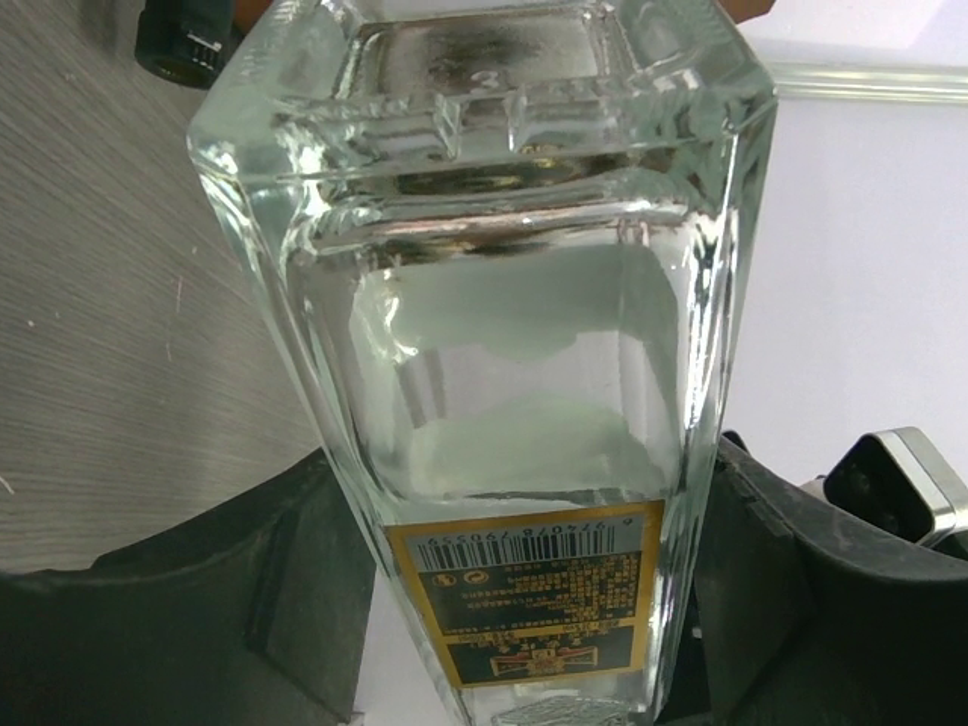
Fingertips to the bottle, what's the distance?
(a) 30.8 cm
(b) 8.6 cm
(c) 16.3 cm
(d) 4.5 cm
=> (b) 8.6 cm
